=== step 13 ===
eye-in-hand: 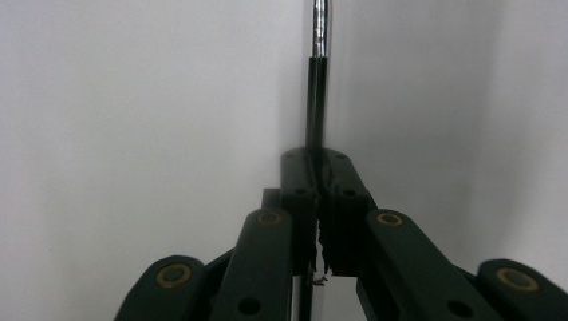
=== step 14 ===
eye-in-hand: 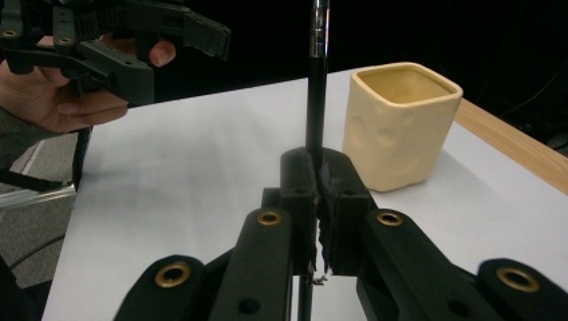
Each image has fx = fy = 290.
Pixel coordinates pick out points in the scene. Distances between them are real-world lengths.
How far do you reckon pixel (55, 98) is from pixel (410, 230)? 272 mm.
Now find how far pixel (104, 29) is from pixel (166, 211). 178 mm.
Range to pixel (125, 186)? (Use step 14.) 337 mm.
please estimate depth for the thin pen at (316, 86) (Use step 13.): 96 mm.
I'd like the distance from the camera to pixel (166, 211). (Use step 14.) 308 mm.
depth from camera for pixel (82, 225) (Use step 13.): 113 mm.
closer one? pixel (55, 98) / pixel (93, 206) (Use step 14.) Pixel (55, 98).
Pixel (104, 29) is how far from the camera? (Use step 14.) 207 mm.
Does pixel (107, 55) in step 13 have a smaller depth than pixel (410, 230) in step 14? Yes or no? No.
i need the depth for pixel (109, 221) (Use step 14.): 299 mm.
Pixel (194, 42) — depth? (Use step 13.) 94 mm.
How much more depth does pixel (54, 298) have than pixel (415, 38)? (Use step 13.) 30 mm.
